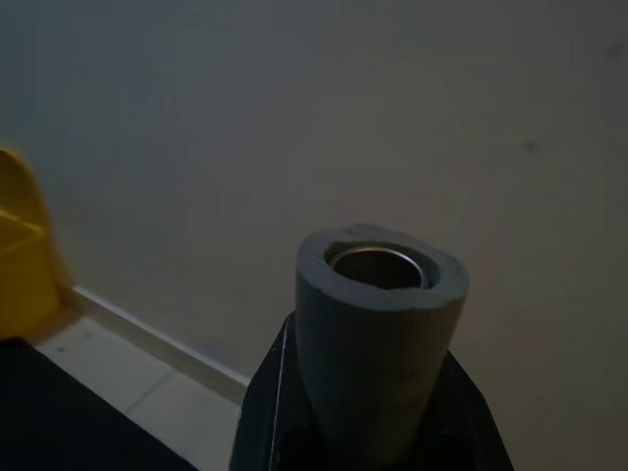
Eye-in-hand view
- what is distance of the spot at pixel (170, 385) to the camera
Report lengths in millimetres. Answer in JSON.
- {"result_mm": 1032}
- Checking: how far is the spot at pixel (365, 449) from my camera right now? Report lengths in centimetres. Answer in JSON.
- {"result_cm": 6.5}
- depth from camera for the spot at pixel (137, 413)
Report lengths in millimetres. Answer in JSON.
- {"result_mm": 961}
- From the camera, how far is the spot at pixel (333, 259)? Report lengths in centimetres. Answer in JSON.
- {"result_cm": 7.2}
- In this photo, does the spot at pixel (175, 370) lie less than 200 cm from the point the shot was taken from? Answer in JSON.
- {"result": true}
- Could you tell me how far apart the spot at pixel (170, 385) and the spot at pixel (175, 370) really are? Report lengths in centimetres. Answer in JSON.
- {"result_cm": 4.5}
